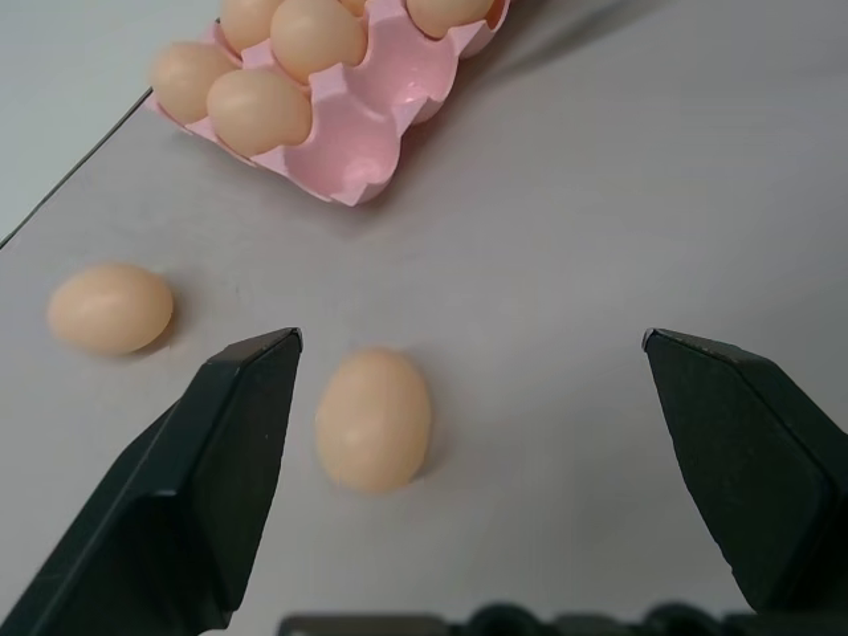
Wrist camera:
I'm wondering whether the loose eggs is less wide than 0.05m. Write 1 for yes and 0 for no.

1

